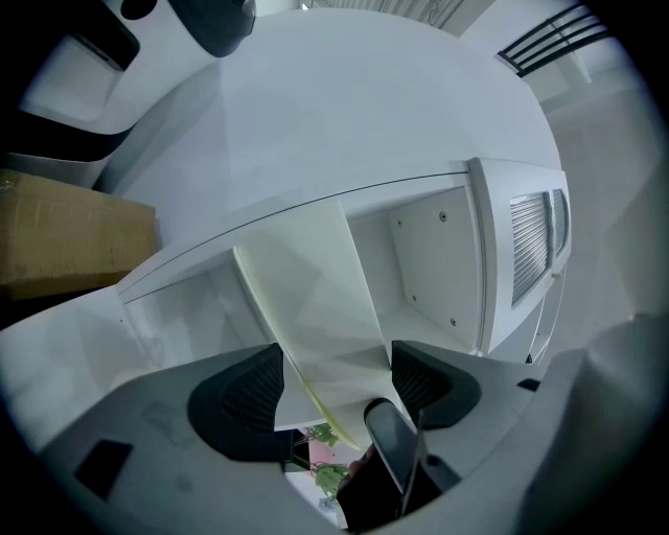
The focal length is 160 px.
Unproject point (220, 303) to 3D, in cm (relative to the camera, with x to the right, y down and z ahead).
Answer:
(-28.3, 8.8, 32.7)

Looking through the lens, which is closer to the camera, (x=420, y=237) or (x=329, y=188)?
(x=329, y=188)

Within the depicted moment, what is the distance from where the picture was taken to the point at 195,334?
0.23 metres

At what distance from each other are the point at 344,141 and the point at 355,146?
2.7 centimetres

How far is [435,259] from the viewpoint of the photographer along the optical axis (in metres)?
0.24

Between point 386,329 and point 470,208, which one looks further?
point 386,329

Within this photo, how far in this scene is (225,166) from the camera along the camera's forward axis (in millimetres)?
265

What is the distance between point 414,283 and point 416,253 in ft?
0.26

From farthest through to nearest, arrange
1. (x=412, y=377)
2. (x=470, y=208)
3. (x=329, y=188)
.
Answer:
1. (x=470, y=208)
2. (x=329, y=188)
3. (x=412, y=377)

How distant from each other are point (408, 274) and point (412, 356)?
1.049ft

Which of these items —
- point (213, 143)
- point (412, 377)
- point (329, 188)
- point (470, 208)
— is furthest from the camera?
point (213, 143)

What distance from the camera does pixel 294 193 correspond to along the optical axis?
0.13 metres

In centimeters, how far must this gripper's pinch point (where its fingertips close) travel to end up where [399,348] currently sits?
4.5

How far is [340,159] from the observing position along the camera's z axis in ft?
0.95

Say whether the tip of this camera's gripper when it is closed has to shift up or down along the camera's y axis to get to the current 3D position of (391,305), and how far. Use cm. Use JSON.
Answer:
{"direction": "down", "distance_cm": 4.9}

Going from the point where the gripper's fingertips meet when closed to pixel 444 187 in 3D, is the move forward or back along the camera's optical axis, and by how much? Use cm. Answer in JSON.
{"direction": "forward", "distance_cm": 3.1}

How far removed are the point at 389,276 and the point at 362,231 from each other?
0.13 metres

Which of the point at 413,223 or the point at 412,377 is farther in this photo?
the point at 413,223

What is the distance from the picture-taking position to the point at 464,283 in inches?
7.55

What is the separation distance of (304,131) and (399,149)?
0.711 feet

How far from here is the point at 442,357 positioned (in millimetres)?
52

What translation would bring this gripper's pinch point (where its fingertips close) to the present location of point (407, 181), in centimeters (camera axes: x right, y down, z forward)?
(5.9, -13.6, 2.3)

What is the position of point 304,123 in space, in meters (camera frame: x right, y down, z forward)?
(-0.071, -0.319, 0.275)

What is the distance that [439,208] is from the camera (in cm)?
19.4

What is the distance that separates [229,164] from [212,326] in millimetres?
359

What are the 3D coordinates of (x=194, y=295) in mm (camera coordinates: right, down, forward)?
(-294, 58, 260)

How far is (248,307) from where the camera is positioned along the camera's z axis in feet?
1.14
